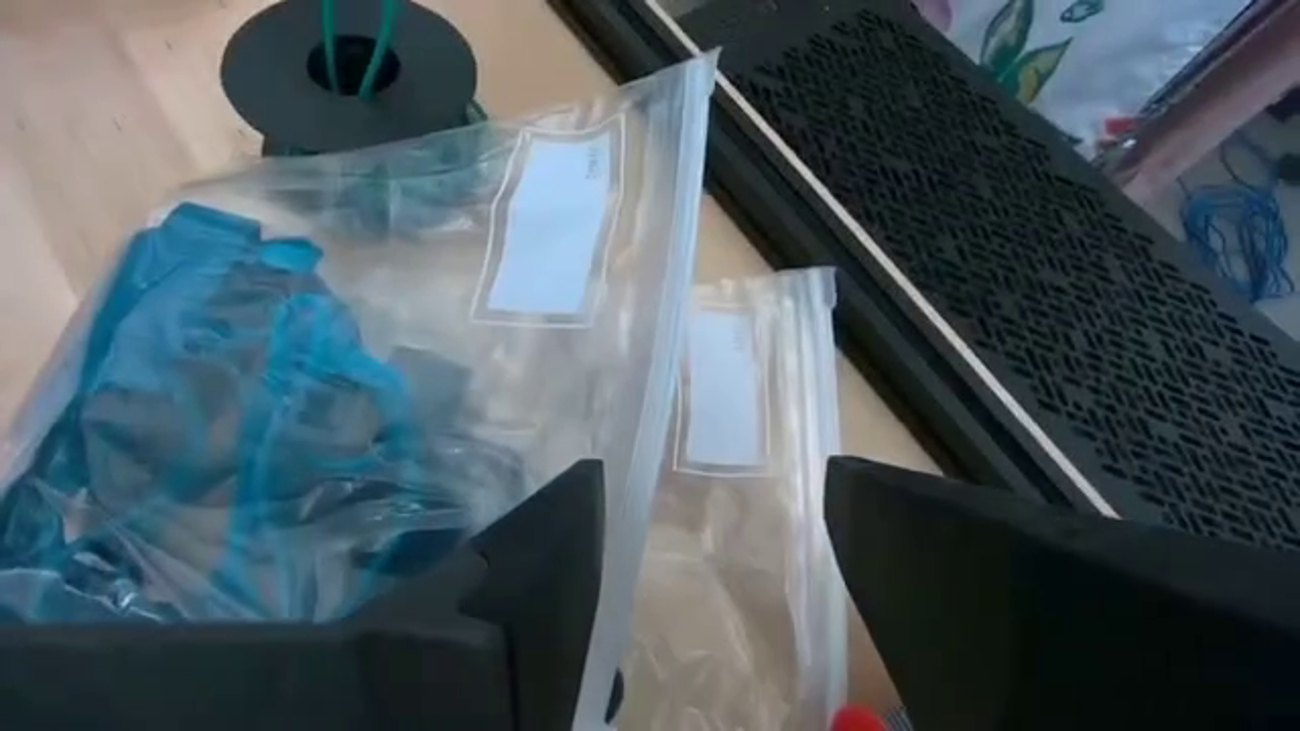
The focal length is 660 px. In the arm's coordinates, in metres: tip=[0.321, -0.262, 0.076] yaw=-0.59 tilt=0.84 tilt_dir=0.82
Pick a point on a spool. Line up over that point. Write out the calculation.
Spool: pixel (309, 118)
Going straight down, the gripper lands at: (649, 558)
Offset right in the image ~ -0.099 m
Offset up in the image ~ 0.106 m
Image right, in the arm's axes = (cos(yaw), sin(yaw)) = (cos(-0.59), sin(-0.59)) = (0.831, -0.556)
Image up, in the arm's axes = (-sin(yaw), cos(yaw)) = (0.556, 0.831)
Move = offset right * image right + offset up * image up = -0.099 * (0.831, -0.556) + 0.106 * (0.556, 0.831) = (-0.023, 0.143) m
New position = tip + move = (0.321, -0.262) + (-0.023, 0.143) = (0.298, -0.119) m
Length of the move = sqrt((-0.023)**2 + 0.143**2) = 0.145 m
Lined up to begin with (within 0.02 m)? 0.145 >= 0.02, so no
